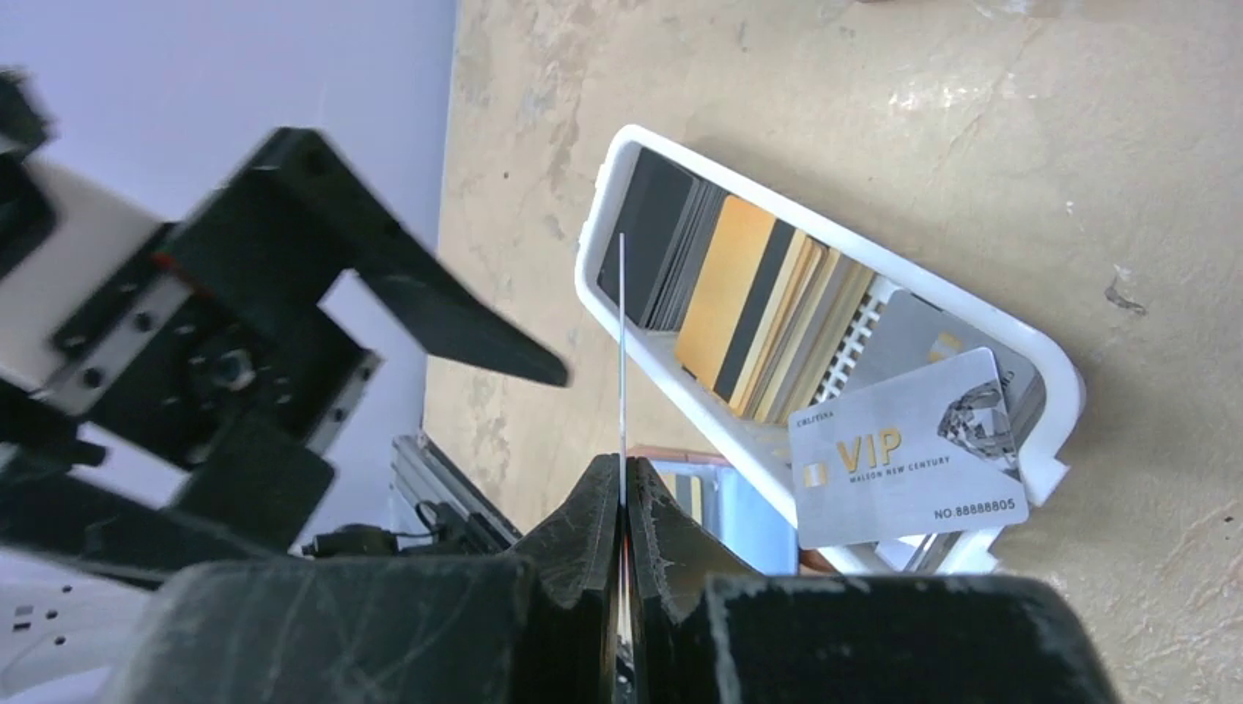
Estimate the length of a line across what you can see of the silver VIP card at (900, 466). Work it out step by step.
Real size ~ 5.2 cm
Opposite edges: (883, 382), (915, 534)
Apparent size = sqrt((915 - 883)**2 + (534 - 382)**2) = 155 px
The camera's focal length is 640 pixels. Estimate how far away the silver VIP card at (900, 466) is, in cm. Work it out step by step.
Depth = focal length * real size / apparent size = 640 * 5.2 / 155 = 21.5 cm
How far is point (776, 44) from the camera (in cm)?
31.4
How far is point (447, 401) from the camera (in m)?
0.70
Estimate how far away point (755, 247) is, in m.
0.28
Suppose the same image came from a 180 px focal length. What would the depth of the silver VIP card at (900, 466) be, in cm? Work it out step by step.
Depth = focal length * real size / apparent size = 180 * 5.2 / 155 = 6.0 cm
